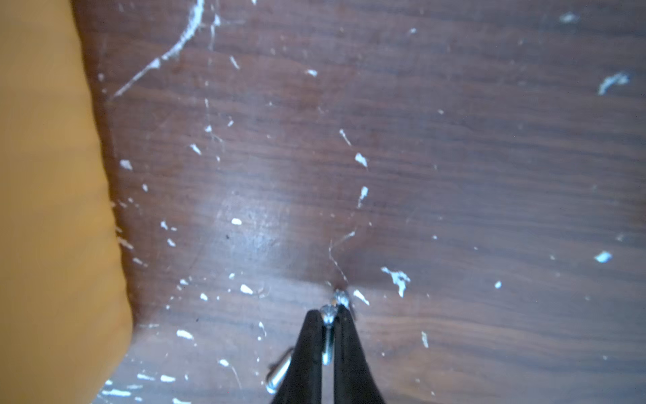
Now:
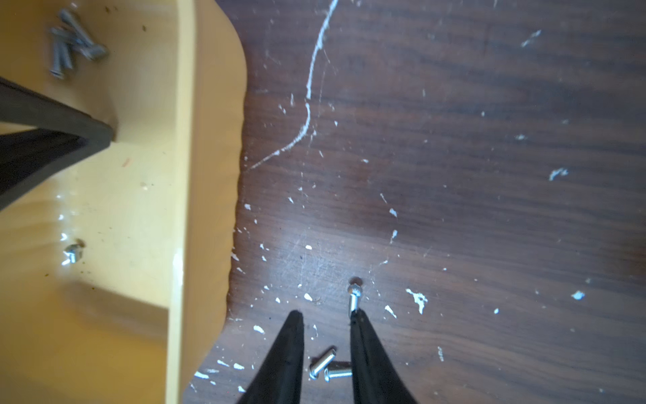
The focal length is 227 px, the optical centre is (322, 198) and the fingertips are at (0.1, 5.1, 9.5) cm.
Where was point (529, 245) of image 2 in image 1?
[553, 196]
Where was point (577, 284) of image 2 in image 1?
[604, 244]
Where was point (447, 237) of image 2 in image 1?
[441, 193]
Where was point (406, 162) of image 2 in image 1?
[380, 71]
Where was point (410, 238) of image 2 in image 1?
[387, 198]
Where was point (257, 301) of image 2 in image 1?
[175, 300]
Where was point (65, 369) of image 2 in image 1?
out of view
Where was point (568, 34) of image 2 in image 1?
out of view
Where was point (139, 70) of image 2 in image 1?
out of view
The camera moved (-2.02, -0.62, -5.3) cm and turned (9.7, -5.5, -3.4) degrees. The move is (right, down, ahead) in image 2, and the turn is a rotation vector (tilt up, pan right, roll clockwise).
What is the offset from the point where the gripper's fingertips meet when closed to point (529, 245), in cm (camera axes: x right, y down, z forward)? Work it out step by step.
Same point in image 1: (553, 196)
Lens distortion: small
Without the rotation = (553, 196) rotated by (-9.7, 5.5, 3.4) degrees = (606, 253)
Parallax in x = 606 - 529 = 77 px
Pixels from centre = 606 - 322 = 284 px
Depth = (focal length × move right - pixels from centre × move ahead) / parallax = (227 × (-2.02) - 284 × (-5.3)) / 77 = (-458.54 - (-1505.2)) / 77 = 1046.66 / 77 = 13.6 cm
Right of the camera ≈ 12.5 cm
Down from the camera ≈ 2.6 cm
Offset = (right, down, depth) - fingertips = (12.5, 2.6, 13.6) - (0.1, 5.1, 9.5) = (12.4, -2.5, 4.1) cm
Is that point where the fingertips would close? no
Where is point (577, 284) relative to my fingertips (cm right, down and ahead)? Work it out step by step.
Same point in image 1: (604, 244)
Lens distortion: small
Without the rotation = (604, 244) rotated by (-9.7, 5.5, 3.4) degrees = (684, 318)
Parallax in x = 684 - 577 = 107 px
Pixels from centre = 684 - 322 = 362 px
Depth = (focal length × move right - pixels from centre × move ahead) / parallax = (227 × (-2.02) - 362 × (-5.3)) / 107 = (-458.54 - (-1918.6)) / 107 = 1460.06 / 107 = 13.6 cm
Right of the camera ≈ 15.3 cm
Down from the camera ≈ 4.9 cm
Offset = (right, down, depth) - fingertips = (15.3, 4.9, 13.6) - (0.1, 5.1, 9.5) = (15.2, -0.2, 4.1) cm
Is that point where the fingertips would close? no
